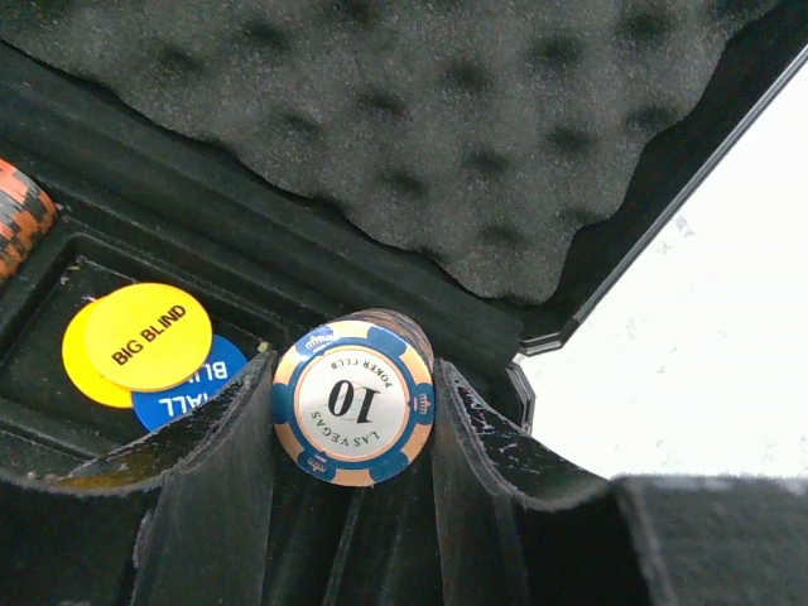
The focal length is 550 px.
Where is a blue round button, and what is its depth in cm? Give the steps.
Position in the image: (166, 404)
Endpoints: (138, 419), (237, 348)
Span in the image = √((237 − 138)² + (419 − 348)²) = 122 px
True span ≈ 4.7 cm
Distance = focal length × true span / span in the image = 550 × 4.7 / 122 = 21.2 cm
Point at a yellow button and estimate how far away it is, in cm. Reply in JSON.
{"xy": [148, 327], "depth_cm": 21.8}
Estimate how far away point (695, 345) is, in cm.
40.8
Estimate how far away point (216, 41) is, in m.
0.204
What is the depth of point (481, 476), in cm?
7.2
